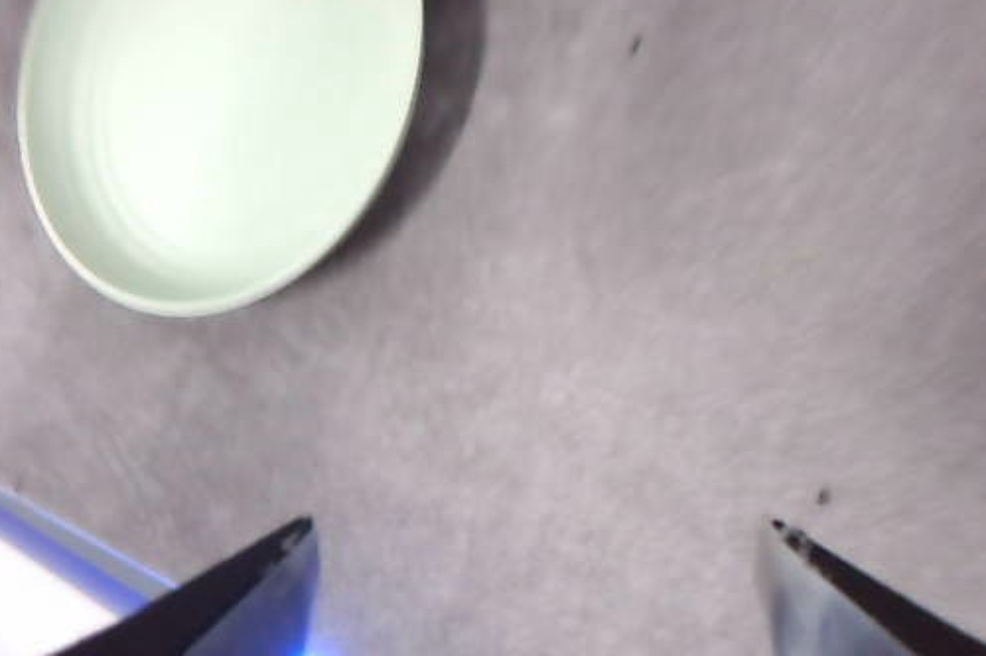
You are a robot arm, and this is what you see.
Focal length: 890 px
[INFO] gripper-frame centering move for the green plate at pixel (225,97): 135 mm to the left, then 44 mm up
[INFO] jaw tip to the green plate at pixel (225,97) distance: 306 mm
